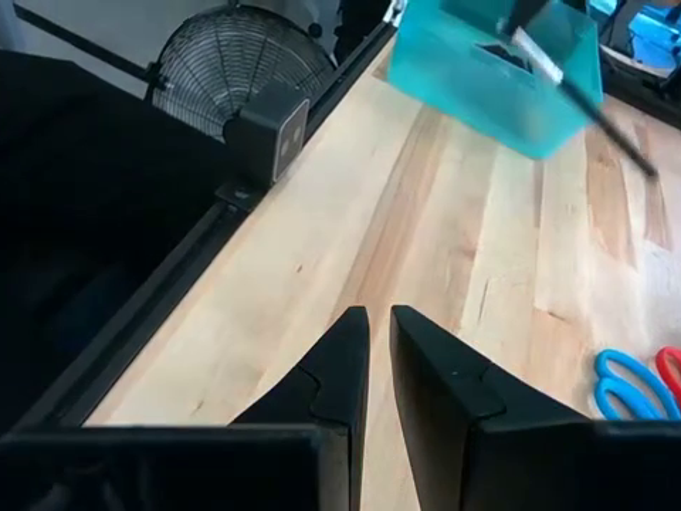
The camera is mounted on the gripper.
Between the point at 288,210 and the bin at 497,78, which is further from where the shot was taken?
Answer: the bin at 497,78
Depth of the brush at 588,104 from the viewer?
Answer: 38.0 cm
quick check: the point at 152,311 or the point at 256,46 closer to cam?
Answer: the point at 152,311
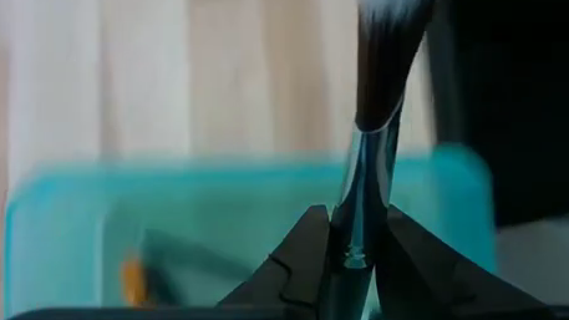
Depth of the point at 329,21 from the viewer?
Answer: 24.4 cm
